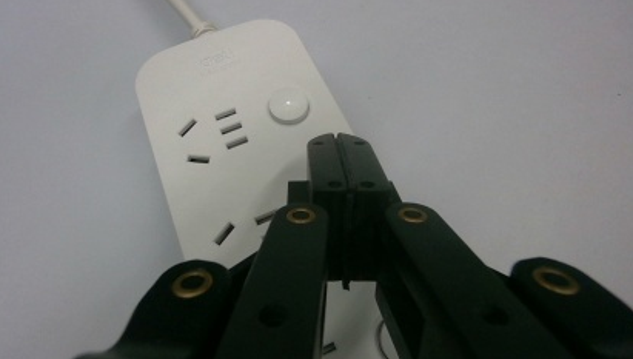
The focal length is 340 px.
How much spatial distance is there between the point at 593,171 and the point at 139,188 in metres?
0.199

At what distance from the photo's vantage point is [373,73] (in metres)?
0.168

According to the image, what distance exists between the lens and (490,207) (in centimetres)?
14.1

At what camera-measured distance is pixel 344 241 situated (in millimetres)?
84

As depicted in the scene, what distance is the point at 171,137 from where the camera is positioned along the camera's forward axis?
0.121 metres

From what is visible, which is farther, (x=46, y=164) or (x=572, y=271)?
(x=46, y=164)

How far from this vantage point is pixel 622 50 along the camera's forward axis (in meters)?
0.171

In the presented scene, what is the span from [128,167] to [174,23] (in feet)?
0.283

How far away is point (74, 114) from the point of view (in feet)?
0.524

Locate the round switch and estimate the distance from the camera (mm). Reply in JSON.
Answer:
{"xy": [288, 105], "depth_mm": 124}

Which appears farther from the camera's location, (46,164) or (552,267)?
(46,164)

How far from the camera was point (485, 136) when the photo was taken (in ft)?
0.504

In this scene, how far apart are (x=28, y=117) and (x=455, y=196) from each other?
0.666 ft

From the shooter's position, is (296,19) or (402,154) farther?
(296,19)

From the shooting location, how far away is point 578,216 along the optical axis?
13.9 centimetres

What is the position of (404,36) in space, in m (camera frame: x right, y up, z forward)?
(0.046, 0.076, 0.177)

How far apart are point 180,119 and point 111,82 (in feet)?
0.241

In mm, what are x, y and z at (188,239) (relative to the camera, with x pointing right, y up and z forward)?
(-42, -20, 108)
